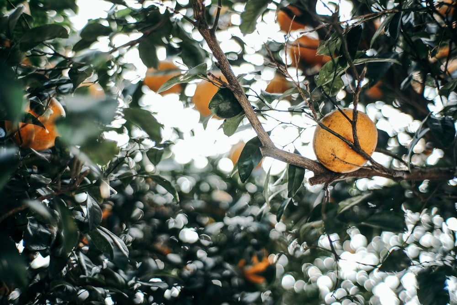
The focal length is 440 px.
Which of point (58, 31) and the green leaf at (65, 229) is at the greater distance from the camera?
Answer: point (58, 31)
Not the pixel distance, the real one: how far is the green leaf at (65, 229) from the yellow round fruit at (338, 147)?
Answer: 30.3 centimetres
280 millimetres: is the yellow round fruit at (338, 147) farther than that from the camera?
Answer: yes
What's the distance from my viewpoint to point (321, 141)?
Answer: 51.6 centimetres
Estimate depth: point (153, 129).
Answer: 43.9 centimetres
